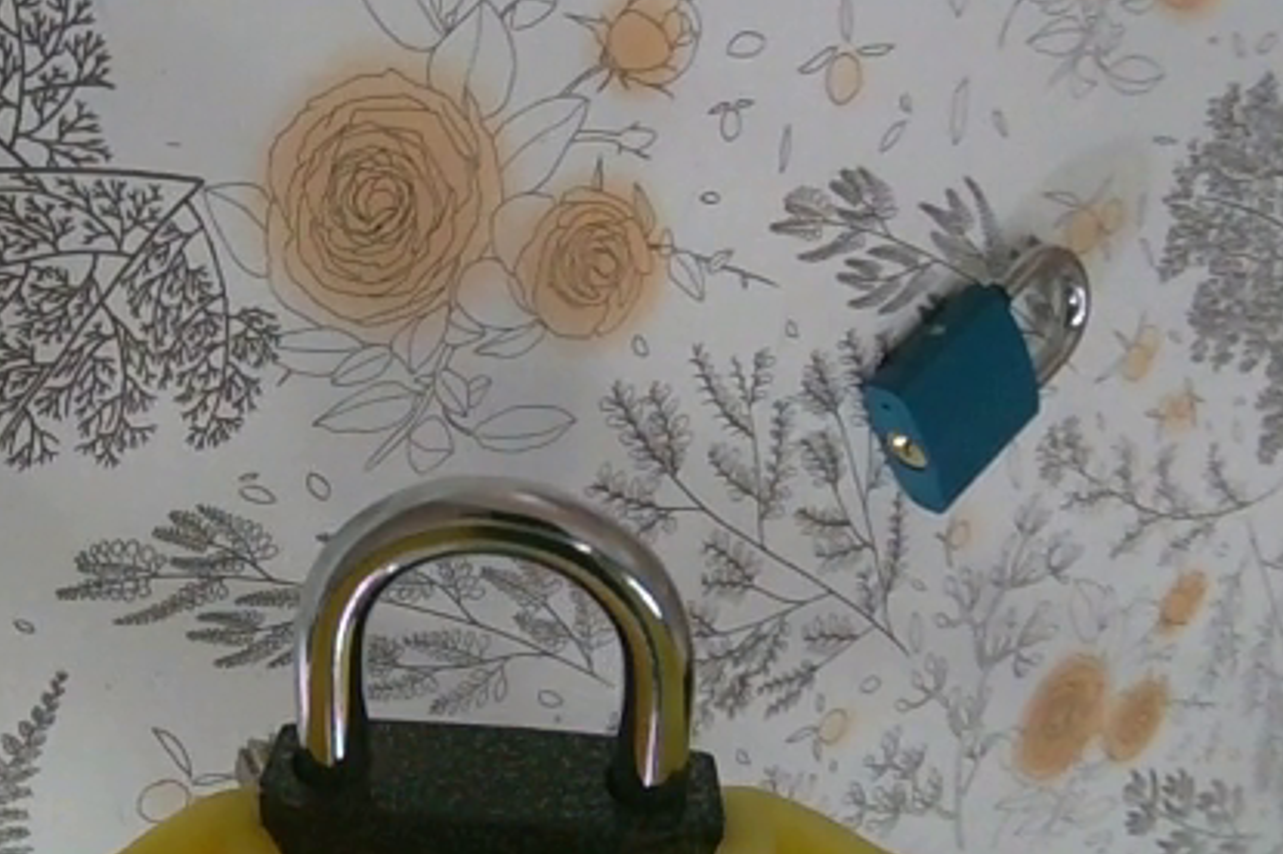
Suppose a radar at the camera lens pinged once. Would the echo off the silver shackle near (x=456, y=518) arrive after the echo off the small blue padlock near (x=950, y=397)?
No
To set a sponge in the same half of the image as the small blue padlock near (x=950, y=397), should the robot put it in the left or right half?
Right
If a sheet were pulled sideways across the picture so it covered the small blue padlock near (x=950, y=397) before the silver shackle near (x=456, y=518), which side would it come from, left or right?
Right
